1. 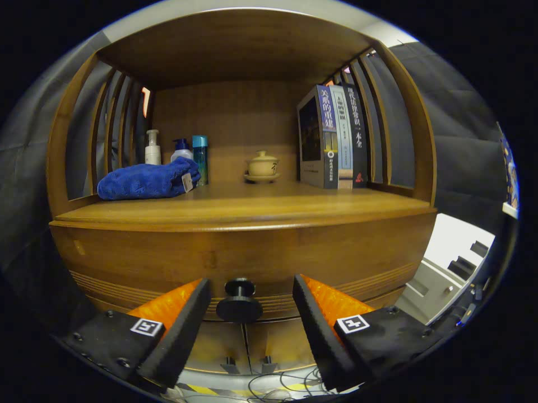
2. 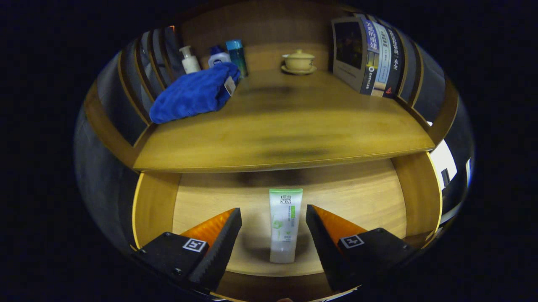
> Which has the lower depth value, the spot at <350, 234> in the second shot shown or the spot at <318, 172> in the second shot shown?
the spot at <350, 234> in the second shot shown
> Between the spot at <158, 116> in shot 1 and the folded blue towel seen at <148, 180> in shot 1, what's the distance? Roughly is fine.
~39 cm
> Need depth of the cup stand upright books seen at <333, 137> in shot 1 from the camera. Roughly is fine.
~34 cm
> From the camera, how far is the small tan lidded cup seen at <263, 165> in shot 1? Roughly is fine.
~45 cm
